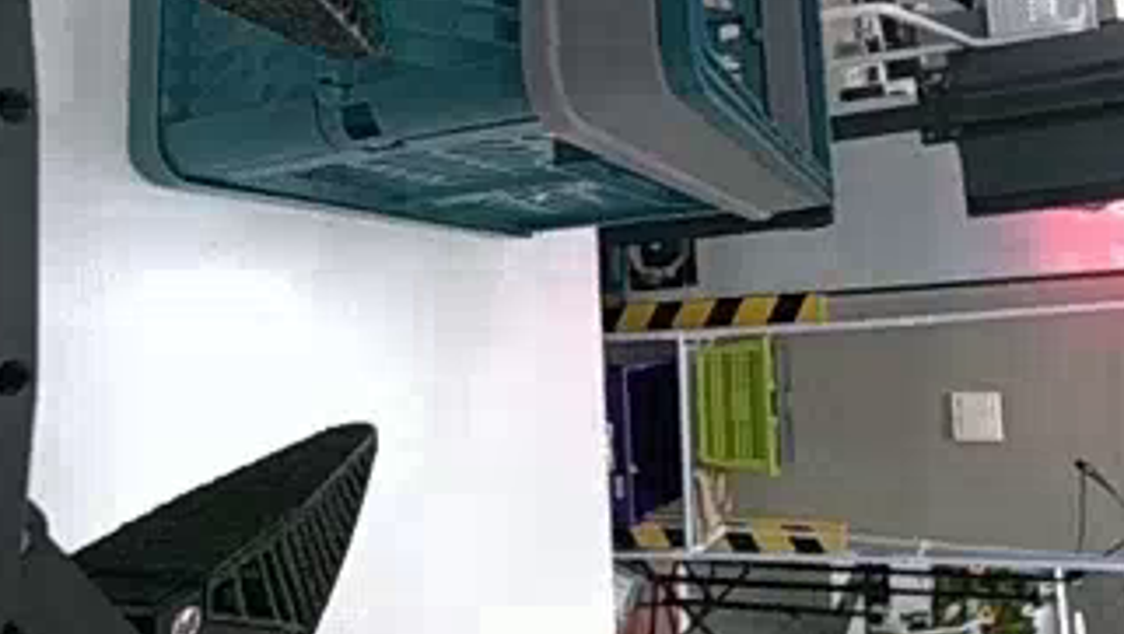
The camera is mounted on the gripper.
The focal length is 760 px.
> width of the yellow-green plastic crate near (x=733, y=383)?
The width of the yellow-green plastic crate near (x=733, y=383) is 196mm.
